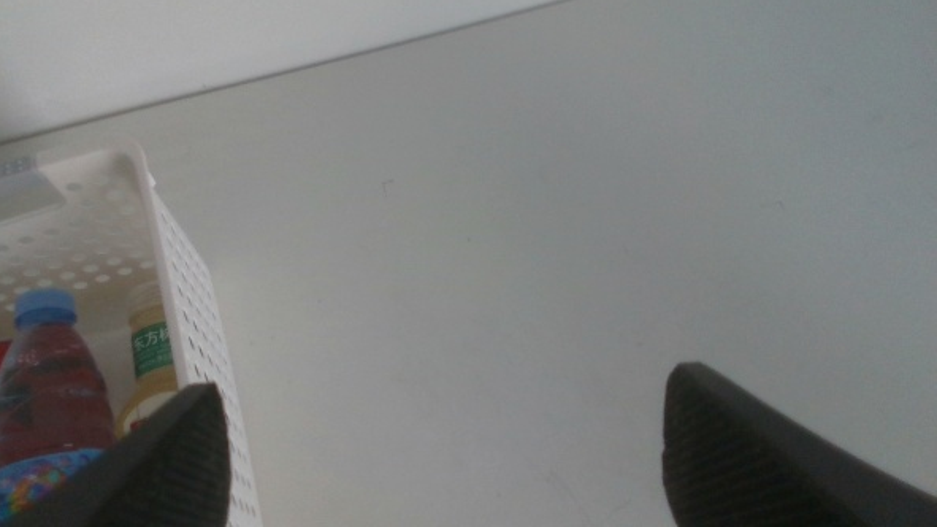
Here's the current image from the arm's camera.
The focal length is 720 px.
Question: The blue-capped bottle near (42, 408) is on the left or the right of the end effector?
Answer: left

Question: Say how far the tool tip is from the yellow tea bottle near (152, 359). I need it in cm. Just the number.
Answer: 36.3

Question: please estimate depth for the blue-capped bottle near (42, 408)
I need it in cm. Just the number.
Answer: 35.8

